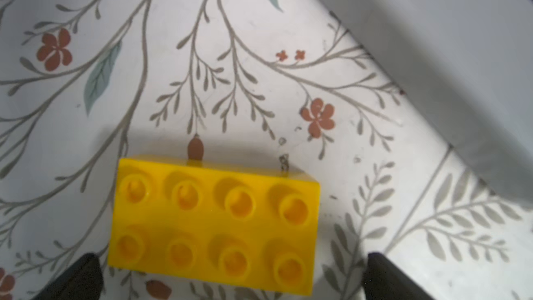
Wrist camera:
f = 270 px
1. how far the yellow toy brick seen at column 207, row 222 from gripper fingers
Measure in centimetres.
2.1
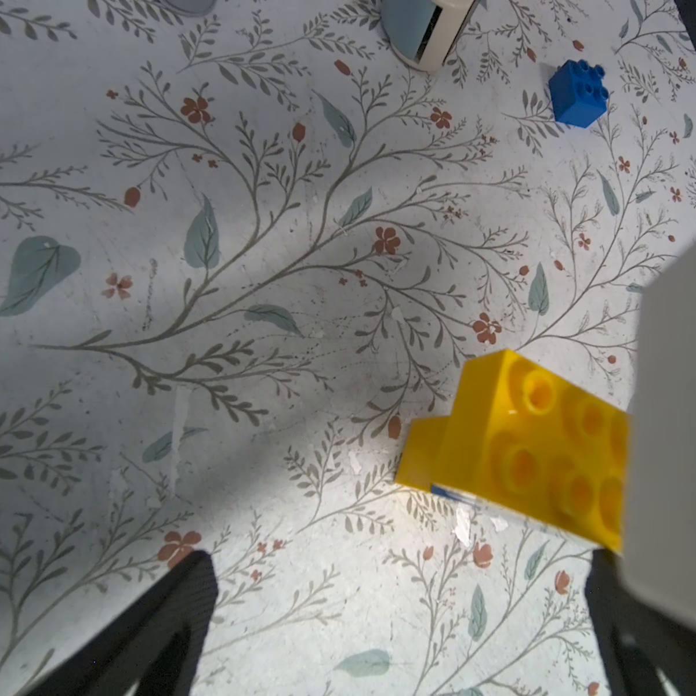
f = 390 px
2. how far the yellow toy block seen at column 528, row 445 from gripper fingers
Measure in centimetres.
4.3
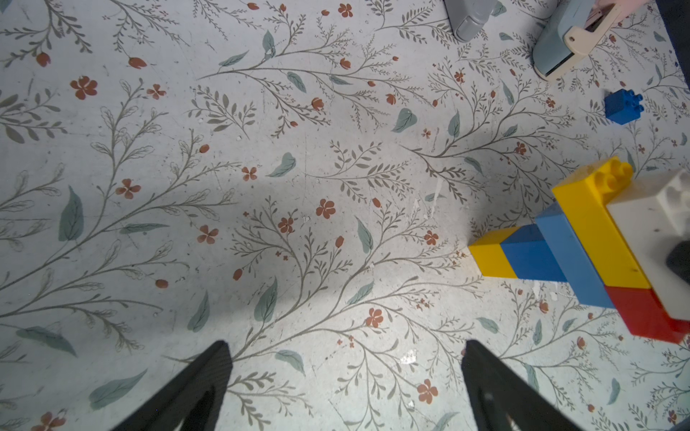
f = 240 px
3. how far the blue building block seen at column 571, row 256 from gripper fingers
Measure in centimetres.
16.0
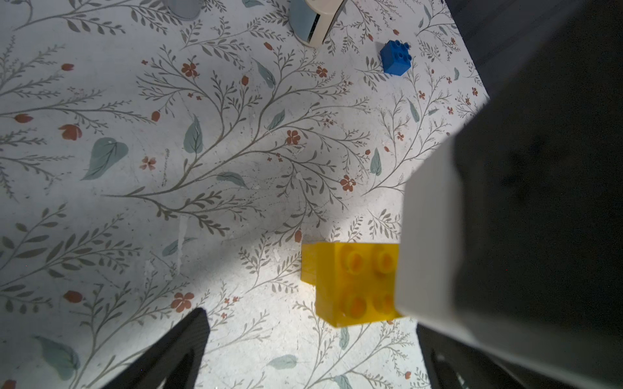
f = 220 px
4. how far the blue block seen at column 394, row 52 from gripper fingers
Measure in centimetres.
31.8
